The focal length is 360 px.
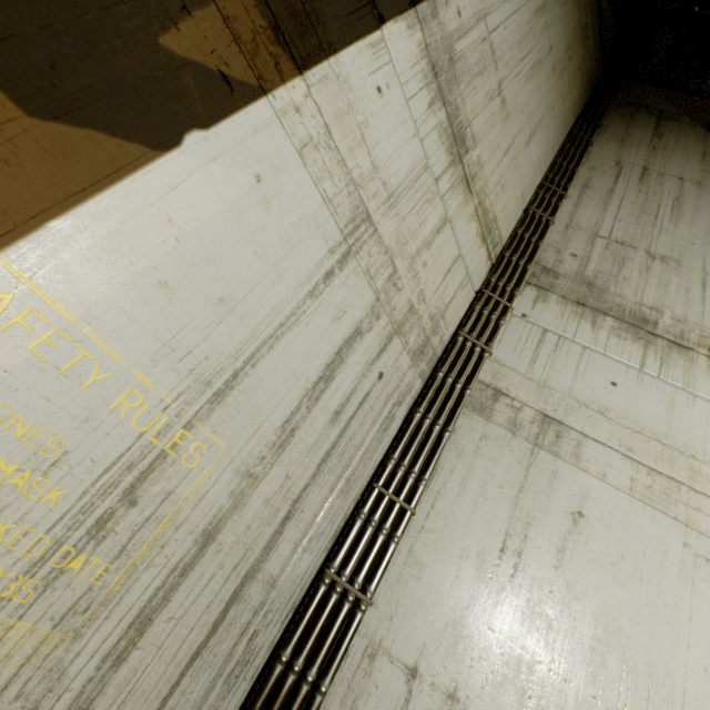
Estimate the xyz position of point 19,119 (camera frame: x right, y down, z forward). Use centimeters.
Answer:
(-102, -72, 108)

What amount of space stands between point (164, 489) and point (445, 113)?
3.11m

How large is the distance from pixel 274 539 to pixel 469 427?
5.11 ft

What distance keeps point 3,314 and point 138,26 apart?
112cm

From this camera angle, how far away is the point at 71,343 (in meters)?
1.21

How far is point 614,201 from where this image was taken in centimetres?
420

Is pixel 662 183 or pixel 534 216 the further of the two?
pixel 662 183

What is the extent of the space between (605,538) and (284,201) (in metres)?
2.80

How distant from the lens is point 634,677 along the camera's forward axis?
1918 millimetres

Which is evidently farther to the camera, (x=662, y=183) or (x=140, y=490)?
(x=662, y=183)

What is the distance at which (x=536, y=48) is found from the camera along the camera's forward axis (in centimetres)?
394

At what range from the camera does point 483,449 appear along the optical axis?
8.39 ft

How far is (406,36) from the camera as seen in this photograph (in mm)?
2344

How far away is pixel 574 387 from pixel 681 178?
3.83 m

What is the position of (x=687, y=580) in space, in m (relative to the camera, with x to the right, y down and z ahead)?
(2.03, 1.38, 2.16)

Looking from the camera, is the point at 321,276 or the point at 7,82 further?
the point at 321,276

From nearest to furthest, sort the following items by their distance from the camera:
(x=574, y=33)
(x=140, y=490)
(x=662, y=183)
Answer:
1. (x=140, y=490)
2. (x=662, y=183)
3. (x=574, y=33)

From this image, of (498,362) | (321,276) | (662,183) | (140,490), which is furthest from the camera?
(662,183)

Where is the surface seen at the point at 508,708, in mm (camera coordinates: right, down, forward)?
(795, 1829, 1838)

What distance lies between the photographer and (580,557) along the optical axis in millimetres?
2213

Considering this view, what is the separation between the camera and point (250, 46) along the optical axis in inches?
62.4

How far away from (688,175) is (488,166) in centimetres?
329

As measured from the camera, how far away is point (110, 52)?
4.03 feet
